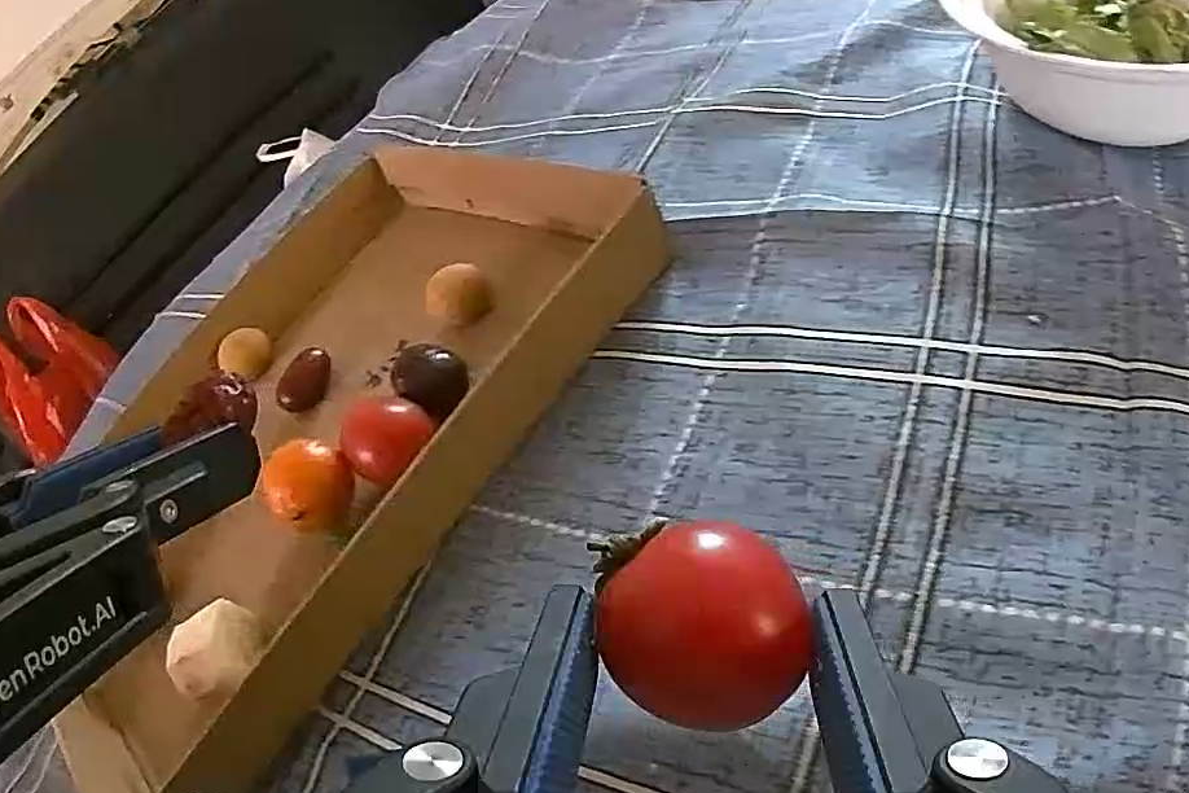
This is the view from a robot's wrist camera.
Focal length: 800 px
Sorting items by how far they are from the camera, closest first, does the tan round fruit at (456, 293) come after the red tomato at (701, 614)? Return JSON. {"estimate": "yes"}
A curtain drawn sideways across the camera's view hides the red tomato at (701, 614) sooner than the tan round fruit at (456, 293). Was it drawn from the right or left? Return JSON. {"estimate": "right"}
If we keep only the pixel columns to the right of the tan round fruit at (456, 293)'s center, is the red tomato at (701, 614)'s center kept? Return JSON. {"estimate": "yes"}
